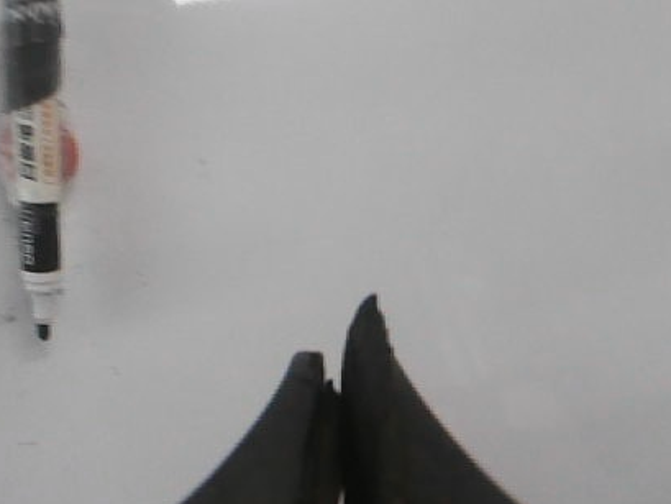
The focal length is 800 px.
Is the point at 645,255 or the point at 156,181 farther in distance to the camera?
the point at 645,255

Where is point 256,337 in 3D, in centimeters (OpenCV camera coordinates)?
(-3.6, 3.9, 37.2)

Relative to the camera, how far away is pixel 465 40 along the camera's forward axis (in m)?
0.36

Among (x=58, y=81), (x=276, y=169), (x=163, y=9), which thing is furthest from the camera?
(x=276, y=169)

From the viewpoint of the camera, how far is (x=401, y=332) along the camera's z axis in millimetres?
388

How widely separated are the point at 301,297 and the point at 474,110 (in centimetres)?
11.8

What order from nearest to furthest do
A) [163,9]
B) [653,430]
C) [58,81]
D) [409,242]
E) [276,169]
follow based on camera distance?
1. [58,81]
2. [163,9]
3. [276,169]
4. [409,242]
5. [653,430]

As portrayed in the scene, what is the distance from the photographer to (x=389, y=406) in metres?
0.10

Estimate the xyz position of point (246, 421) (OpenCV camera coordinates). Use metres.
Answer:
(-0.041, 0.079, 0.381)

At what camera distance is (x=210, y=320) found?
14.34 inches

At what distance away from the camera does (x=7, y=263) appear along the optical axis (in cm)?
33.7

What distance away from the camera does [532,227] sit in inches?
15.34

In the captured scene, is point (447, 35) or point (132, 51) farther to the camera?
point (447, 35)

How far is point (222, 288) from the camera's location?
362mm

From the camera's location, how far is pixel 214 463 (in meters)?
0.38

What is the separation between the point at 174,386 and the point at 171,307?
3.7cm

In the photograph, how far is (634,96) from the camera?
0.38m

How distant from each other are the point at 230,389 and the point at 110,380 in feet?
0.17

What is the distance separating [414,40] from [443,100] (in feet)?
0.10

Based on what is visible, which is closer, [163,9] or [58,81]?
[58,81]

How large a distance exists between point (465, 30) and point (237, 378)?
7.45 inches

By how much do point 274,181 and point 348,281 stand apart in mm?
60

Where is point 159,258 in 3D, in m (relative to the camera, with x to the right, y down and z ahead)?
(-0.076, 0.003, 0.352)
